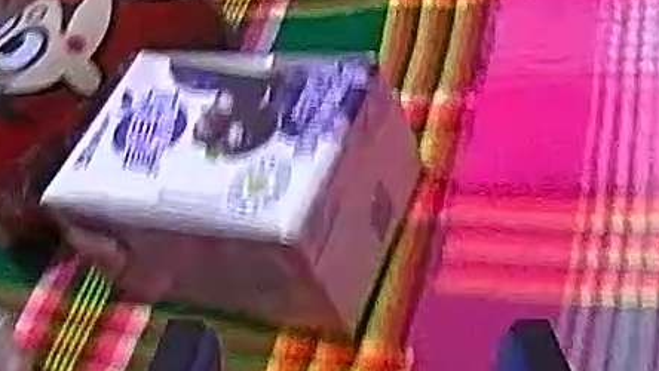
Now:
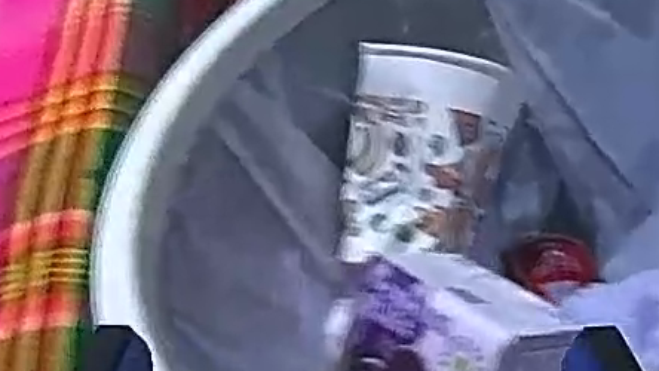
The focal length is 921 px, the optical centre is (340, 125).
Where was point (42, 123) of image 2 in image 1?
out of view
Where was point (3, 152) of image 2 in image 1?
out of view
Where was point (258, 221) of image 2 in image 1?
out of view
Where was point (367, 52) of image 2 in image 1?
out of view
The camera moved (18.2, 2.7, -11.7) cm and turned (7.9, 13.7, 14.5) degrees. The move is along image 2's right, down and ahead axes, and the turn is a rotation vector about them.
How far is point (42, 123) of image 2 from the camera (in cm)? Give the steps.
In image 1: out of view, so can't triangulate
Depth by eye ≈ 30.3 cm
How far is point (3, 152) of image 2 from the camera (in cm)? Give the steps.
In image 1: out of view, so can't triangulate
Depth by eye ≈ 29.9 cm
